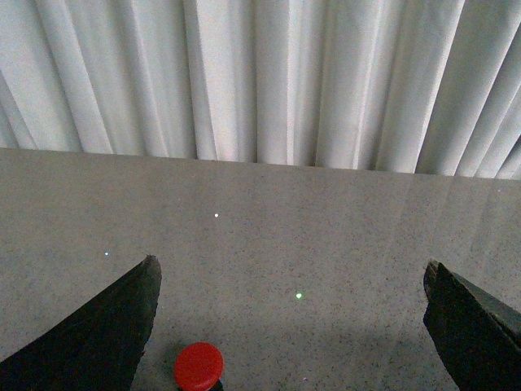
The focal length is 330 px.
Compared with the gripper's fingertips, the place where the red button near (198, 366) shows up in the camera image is lower.
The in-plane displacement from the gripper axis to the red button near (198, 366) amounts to 2.2 inches to the left and 6.6 inches down.
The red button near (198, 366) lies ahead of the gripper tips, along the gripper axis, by 3.0 inches.
